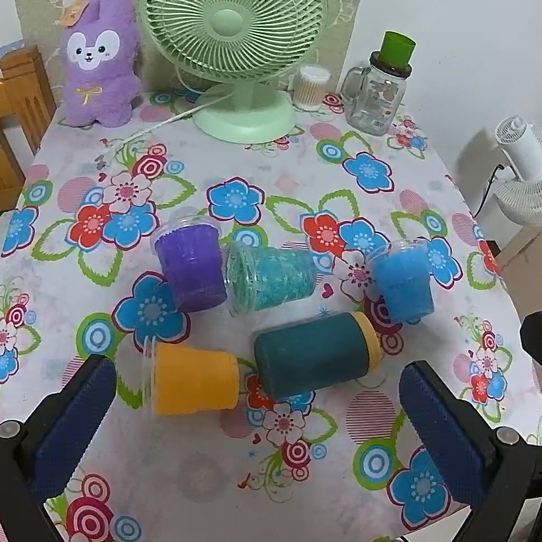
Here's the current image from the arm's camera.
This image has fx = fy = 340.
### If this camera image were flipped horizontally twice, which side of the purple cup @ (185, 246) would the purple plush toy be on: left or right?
left

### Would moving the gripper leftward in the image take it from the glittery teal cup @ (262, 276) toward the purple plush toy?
yes

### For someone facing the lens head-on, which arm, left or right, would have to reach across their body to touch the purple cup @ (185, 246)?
left

